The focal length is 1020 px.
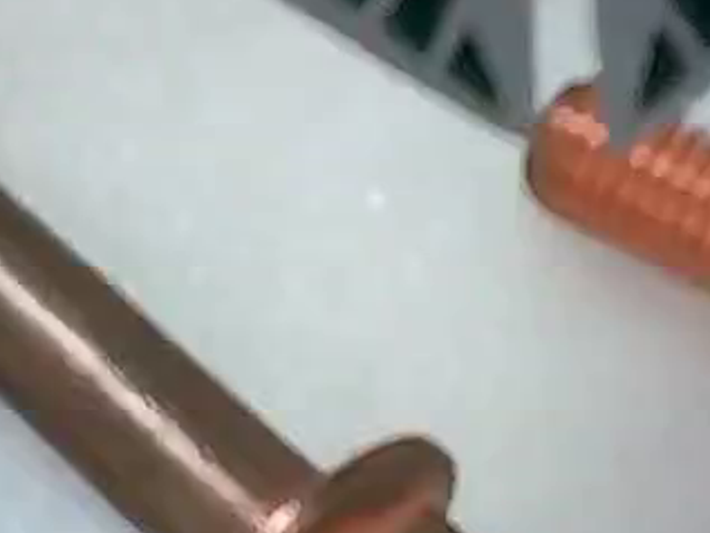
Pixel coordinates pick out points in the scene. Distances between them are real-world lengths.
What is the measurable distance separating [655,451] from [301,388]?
0.058 meters

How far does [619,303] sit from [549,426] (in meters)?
0.022

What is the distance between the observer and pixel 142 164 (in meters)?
0.143

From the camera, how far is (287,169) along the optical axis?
0.146m

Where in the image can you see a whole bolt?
(52, 363)

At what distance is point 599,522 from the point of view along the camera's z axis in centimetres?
17.2

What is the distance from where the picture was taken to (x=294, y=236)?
0.149 metres

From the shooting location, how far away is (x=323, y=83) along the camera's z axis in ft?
0.474

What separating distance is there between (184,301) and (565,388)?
0.198 feet

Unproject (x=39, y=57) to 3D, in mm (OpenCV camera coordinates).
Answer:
(-43, -29, 138)

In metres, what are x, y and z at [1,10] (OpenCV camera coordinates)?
(-0.048, -0.035, 0.136)

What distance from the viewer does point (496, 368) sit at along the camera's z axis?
15.9 centimetres

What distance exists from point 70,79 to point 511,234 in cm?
6.7

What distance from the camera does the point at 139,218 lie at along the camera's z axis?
145 mm

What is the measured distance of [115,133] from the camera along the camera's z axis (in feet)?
0.466
